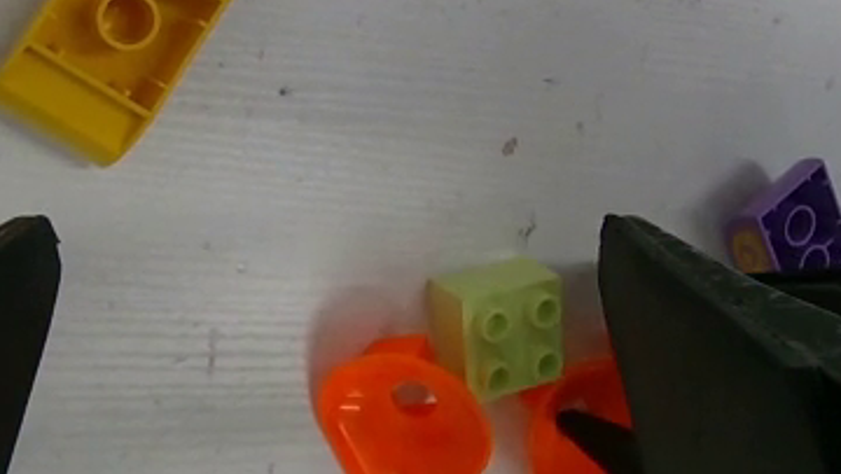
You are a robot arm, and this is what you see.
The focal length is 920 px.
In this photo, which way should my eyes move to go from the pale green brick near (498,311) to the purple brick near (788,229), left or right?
right
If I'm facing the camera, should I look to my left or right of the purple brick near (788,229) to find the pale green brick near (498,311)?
right
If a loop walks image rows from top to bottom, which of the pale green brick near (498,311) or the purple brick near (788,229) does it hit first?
the purple brick
